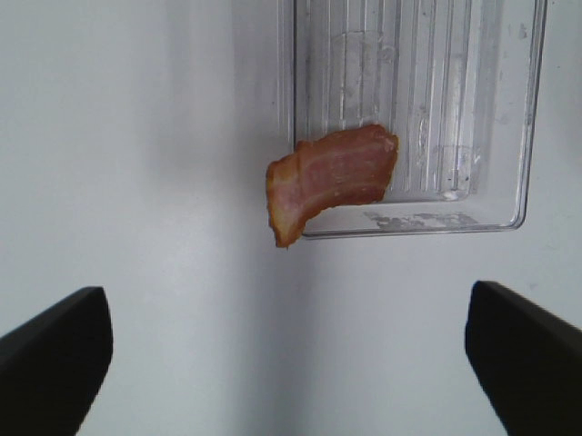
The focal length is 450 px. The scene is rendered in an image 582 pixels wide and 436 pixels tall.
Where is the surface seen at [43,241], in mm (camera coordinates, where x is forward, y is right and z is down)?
(267, -145, 25)

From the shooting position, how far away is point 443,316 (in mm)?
315

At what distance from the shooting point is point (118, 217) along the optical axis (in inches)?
10.64

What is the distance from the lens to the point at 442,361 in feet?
1.053

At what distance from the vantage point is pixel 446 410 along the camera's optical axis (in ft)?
1.079

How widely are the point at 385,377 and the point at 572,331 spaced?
24.5 centimetres

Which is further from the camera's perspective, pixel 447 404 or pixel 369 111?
pixel 447 404

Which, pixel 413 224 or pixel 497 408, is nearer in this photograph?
pixel 497 408

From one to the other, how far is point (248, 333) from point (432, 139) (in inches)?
6.86

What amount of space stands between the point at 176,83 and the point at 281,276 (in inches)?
5.35

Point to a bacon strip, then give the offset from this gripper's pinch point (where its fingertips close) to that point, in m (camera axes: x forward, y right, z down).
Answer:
(331, 176), offset (0.154, 0.026, -0.045)

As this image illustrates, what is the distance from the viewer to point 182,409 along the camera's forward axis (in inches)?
11.75

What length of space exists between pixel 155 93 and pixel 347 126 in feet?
0.383

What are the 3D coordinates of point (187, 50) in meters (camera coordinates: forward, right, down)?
(0.259, -0.058, -0.085)

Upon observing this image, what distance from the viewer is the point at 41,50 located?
24.8cm

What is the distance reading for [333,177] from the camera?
276mm

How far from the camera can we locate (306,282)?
0.295 m

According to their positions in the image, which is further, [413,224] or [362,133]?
[362,133]
